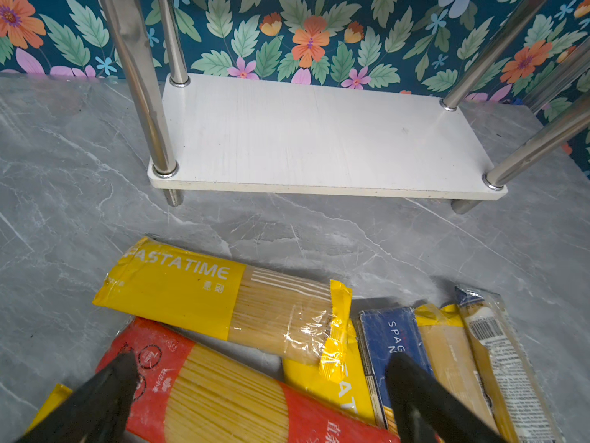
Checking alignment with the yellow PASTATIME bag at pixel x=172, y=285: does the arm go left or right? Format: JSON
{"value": "left"}

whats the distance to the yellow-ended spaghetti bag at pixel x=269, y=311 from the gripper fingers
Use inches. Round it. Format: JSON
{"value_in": 7}

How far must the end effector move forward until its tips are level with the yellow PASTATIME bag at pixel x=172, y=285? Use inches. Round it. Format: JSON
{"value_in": 6}

